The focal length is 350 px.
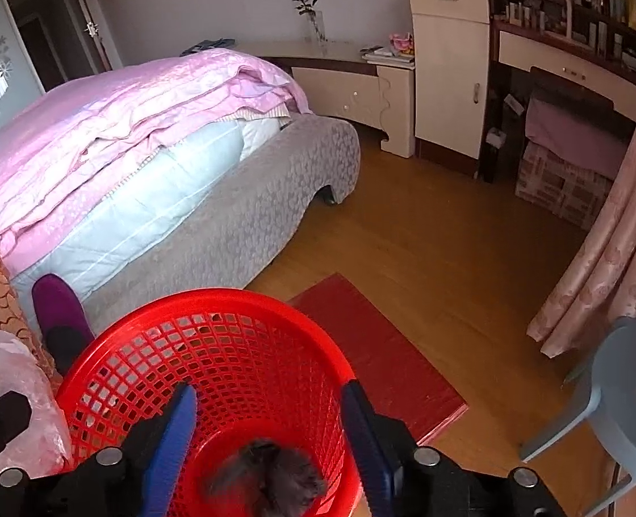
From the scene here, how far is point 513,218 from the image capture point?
1.08 metres

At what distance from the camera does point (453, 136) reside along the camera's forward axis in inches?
48.00

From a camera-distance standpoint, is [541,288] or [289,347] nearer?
[289,347]

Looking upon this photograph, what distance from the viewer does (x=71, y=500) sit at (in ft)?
0.15

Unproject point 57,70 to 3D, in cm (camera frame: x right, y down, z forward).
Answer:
(-264.8, -218.6, 259.3)

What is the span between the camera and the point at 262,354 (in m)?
0.24

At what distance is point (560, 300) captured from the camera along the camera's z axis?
591mm

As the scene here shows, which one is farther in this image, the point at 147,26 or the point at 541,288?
the point at 147,26

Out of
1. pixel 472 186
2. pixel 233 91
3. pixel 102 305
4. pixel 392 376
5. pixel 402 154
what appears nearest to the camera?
pixel 392 376

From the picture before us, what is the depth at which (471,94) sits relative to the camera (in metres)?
1.05

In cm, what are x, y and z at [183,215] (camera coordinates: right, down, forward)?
(-31.4, -10.8, 78.4)

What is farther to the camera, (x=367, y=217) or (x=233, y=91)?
(x=367, y=217)

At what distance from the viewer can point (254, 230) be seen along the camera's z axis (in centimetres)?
88.4

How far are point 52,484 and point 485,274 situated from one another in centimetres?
101.7

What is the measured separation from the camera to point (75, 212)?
59.4cm

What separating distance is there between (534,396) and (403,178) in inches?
34.96

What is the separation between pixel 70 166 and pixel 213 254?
0.39m

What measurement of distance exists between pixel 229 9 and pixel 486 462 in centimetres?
264.1

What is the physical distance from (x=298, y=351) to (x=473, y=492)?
160 millimetres

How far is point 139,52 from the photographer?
2.79 meters

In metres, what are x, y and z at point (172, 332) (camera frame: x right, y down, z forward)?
(-0.104, 0.052, 0.234)

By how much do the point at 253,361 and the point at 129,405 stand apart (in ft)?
0.35

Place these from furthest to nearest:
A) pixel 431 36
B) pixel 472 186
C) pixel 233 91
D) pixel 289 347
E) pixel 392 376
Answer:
1. pixel 472 186
2. pixel 431 36
3. pixel 233 91
4. pixel 392 376
5. pixel 289 347
